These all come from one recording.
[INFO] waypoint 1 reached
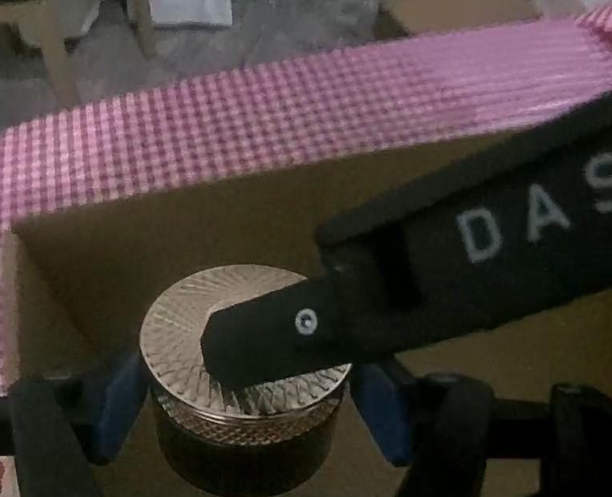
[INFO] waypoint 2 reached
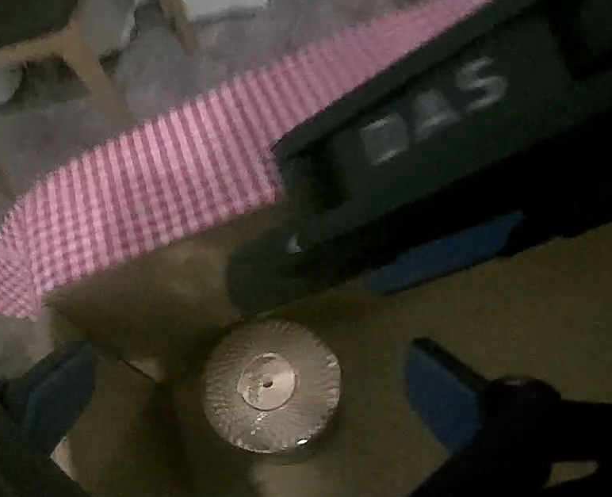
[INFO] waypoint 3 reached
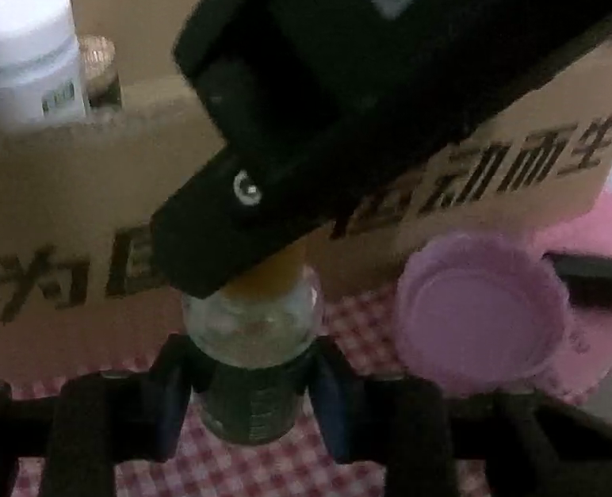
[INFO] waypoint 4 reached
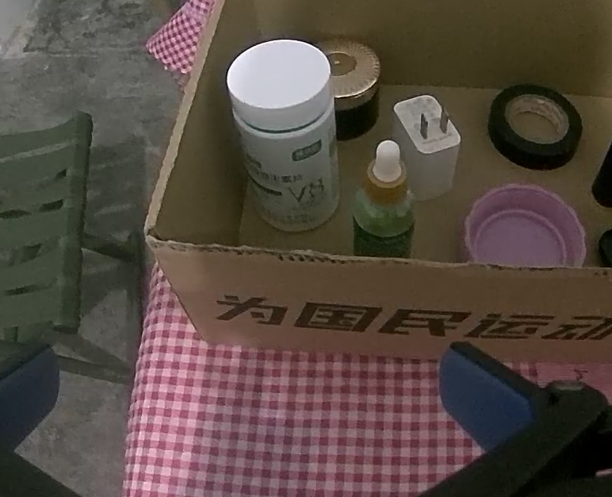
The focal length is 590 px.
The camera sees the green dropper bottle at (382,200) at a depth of 310 mm.
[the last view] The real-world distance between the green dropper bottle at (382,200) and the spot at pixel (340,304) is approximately 73 mm.
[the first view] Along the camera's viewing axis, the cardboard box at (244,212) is 240 mm out.
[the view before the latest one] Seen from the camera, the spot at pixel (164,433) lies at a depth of 102 mm.
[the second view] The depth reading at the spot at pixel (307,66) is 384 mm.
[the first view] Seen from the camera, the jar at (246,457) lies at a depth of 136 mm.
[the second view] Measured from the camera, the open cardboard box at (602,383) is 246 mm away.
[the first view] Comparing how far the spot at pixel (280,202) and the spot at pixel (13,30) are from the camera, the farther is the spot at pixel (13,30).
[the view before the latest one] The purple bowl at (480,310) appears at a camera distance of 248 mm.
